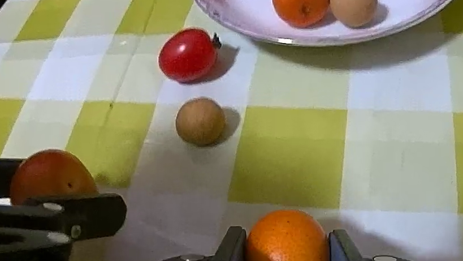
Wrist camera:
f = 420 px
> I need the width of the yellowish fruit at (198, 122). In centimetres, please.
Just about 2.5 centimetres.
